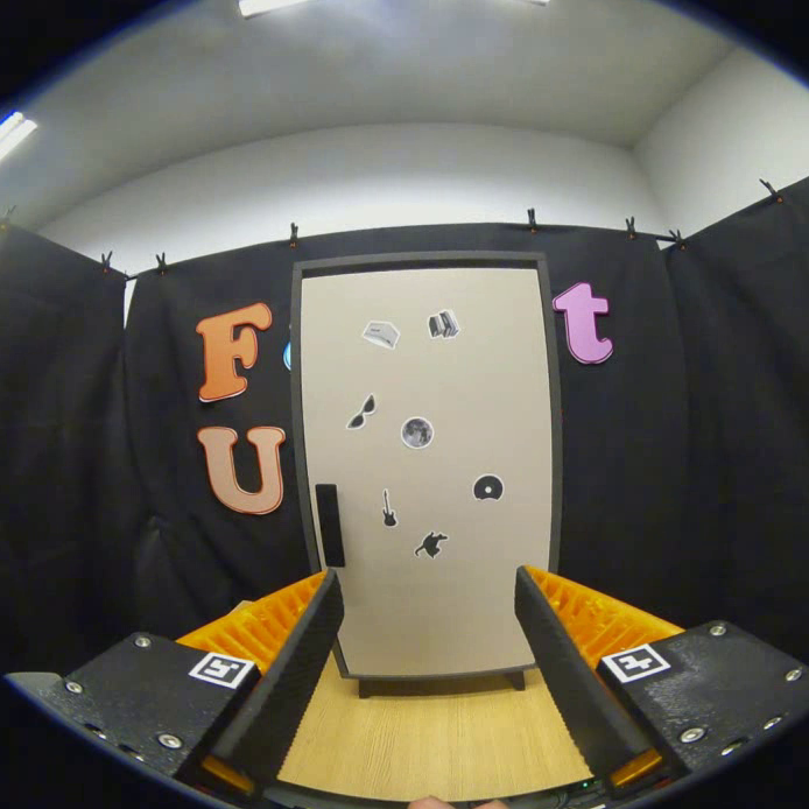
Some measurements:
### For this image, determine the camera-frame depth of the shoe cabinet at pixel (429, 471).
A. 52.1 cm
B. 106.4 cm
A

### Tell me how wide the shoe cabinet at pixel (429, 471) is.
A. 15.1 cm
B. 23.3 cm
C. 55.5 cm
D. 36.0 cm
D

